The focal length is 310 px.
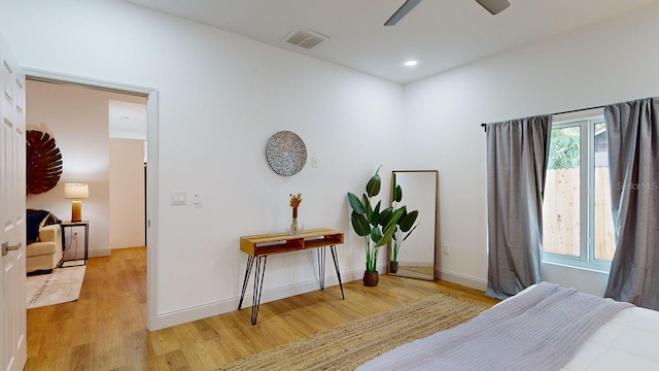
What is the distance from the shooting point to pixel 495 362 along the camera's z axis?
127cm

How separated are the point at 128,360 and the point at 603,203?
438 centimetres

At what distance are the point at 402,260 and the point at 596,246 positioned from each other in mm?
2180

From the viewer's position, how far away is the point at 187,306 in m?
2.94

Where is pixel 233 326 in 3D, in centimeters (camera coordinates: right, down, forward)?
(-88, 128, 286)

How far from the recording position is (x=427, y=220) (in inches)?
172

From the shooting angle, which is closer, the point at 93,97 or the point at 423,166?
the point at 423,166

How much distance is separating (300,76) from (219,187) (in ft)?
5.27

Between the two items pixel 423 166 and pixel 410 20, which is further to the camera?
pixel 423 166

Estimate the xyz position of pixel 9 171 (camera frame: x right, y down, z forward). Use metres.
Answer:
(-1.88, -0.08, 1.84)

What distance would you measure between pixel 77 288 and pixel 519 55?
5.88m

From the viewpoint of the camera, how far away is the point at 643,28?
8.97ft

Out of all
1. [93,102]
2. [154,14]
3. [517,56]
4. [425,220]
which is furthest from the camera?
[93,102]

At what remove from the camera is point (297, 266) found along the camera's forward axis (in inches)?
145

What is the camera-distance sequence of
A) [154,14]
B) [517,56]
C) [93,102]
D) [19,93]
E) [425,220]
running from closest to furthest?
[19,93] → [154,14] → [517,56] → [425,220] → [93,102]

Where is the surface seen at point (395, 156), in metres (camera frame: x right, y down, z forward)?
(0.99, -0.44, 4.70)

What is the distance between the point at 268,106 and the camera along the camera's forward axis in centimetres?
345

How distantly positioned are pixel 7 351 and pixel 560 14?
474cm

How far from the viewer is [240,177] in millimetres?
3262

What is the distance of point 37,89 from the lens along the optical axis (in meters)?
4.93

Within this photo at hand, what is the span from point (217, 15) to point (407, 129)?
2.97 meters

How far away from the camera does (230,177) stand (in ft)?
10.5

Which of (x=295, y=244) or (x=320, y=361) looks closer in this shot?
(x=320, y=361)
